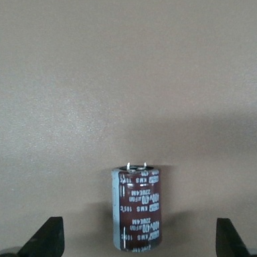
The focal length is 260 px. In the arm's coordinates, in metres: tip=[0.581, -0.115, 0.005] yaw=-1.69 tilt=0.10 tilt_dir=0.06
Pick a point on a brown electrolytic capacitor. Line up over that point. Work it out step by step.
Brown electrolytic capacitor: pixel (138, 207)
Going straight down, the gripper lands at: (139, 231)
Gap right in the image: about 0.002 m
Gap up in the image: about 0.020 m
Image right, in the arm's axes = (cos(yaw), sin(yaw)) = (cos(-1.69), sin(-1.69)) = (-0.119, -0.993)
Image up, in the arm's axes = (-sin(yaw), cos(yaw)) = (0.993, -0.119)
Move = gap right * image right + gap up * image up = 0.002 * (-0.119, -0.993) + 0.020 * (0.993, -0.119) = (0.020, -0.004) m
New position = tip + move = (0.581, -0.115) + (0.020, -0.004) = (0.601, -0.119) m
Distance to move = sqrt(0.020^2 + (-0.004)^2) = 0.02040 m
Lined up before the move (within 0.02 m)? 0.02040 >= 0.02, so no
